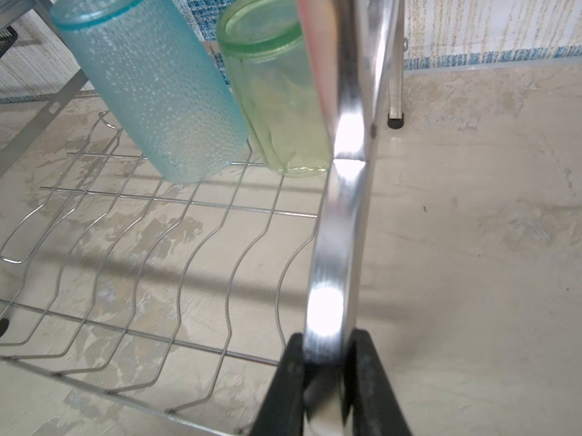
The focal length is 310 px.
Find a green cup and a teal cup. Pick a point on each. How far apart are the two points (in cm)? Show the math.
Green cup: pixel (274, 90), depth ≈ 17.5 cm
Teal cup: pixel (152, 75), depth ≈ 18.0 cm
Difference across the image ≈ 7.4 cm
Depth difference = 18.0 − 17.5 = 0.5 cm
Total distance = √(difference across the image² + depth difference²) = √(7.4² + 0.5²) = 7.4 cm
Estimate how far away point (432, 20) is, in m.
0.33
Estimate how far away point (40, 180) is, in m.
0.35
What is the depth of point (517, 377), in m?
0.18
